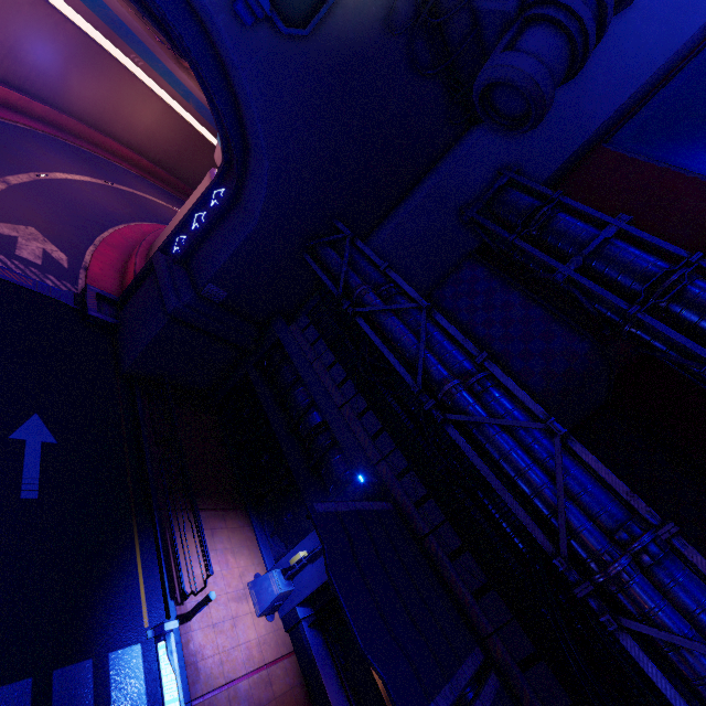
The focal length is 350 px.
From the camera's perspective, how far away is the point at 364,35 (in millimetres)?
11406

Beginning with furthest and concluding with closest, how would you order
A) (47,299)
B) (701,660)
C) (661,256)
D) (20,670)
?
(47,299) > (661,256) > (20,670) > (701,660)

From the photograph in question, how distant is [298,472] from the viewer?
13.3 metres

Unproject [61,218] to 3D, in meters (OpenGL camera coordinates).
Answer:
(-16.79, 7.71, -20.31)

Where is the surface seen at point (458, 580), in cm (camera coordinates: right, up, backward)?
(280, -605, -938)

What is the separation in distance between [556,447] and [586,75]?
15890 millimetres

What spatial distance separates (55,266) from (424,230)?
1748cm

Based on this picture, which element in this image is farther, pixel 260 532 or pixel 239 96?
pixel 260 532

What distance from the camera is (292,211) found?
46.3 ft

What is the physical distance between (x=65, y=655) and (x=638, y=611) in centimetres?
1156

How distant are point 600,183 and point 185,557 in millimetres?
20834

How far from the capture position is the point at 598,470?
7.51 metres

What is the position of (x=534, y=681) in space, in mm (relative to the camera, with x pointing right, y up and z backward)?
(4102, -7419, -7980)

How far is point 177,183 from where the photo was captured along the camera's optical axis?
150ft

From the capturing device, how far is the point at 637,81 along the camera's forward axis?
14602mm

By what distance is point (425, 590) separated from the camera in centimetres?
836

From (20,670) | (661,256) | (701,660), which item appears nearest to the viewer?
(701,660)

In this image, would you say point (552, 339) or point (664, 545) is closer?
point (664, 545)

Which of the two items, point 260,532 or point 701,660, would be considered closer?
point 701,660

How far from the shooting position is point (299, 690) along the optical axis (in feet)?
34.3

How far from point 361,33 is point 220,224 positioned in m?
8.58

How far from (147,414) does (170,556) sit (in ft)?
18.7

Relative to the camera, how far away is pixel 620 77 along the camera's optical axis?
14.6 m
